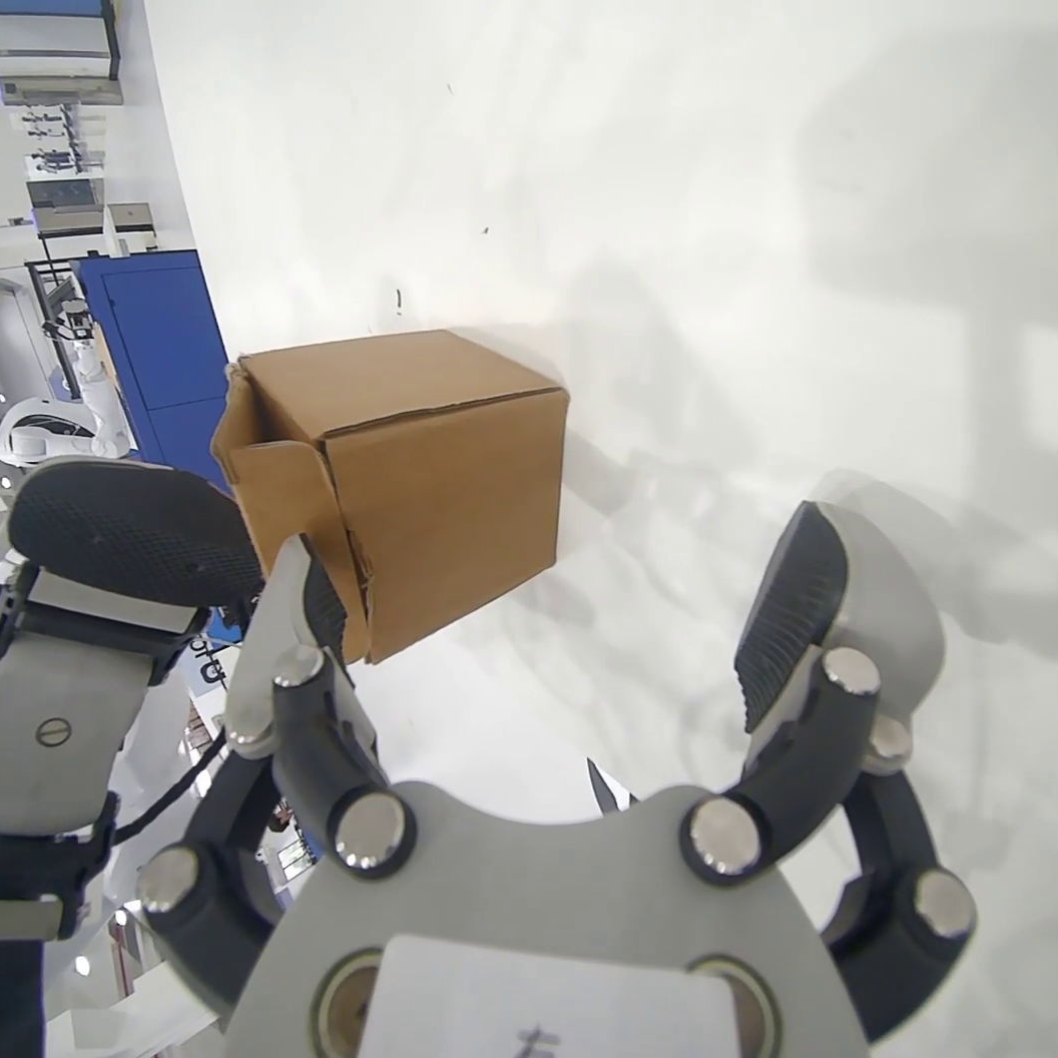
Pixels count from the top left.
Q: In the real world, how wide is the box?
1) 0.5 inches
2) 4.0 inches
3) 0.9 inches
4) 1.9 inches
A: 2) 4.0 inches
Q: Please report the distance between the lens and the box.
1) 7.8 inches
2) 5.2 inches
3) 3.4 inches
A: 2) 5.2 inches
